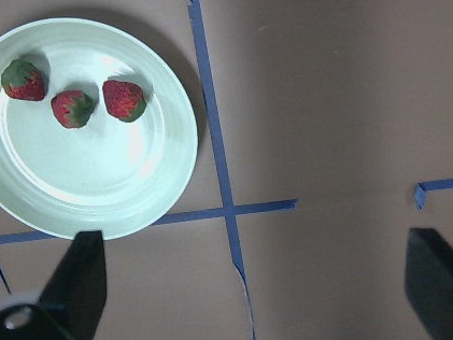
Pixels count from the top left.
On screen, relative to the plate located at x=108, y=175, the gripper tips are lower.
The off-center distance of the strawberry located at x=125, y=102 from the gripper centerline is 8.9 cm left.
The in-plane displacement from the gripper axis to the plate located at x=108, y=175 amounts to 11.4 cm left and 6.8 cm down.
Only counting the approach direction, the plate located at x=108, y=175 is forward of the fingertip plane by 27.2 cm.
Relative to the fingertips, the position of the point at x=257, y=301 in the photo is lower.
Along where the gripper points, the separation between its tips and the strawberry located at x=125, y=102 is 23.5 cm.
